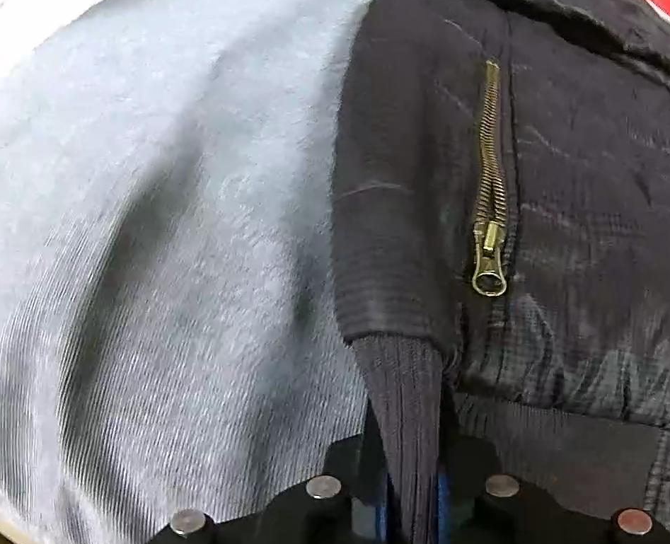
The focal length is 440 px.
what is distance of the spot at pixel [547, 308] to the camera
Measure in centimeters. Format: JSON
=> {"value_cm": 13.9}
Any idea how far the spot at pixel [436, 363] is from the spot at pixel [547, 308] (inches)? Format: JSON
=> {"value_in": 2.7}
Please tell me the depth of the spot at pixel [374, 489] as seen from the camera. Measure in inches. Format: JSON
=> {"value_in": 3.0}
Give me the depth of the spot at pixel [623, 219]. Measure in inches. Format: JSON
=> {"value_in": 6.6}
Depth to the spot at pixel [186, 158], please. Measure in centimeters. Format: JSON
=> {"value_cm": 17.3}
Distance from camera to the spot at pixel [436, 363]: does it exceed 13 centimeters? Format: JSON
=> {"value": false}
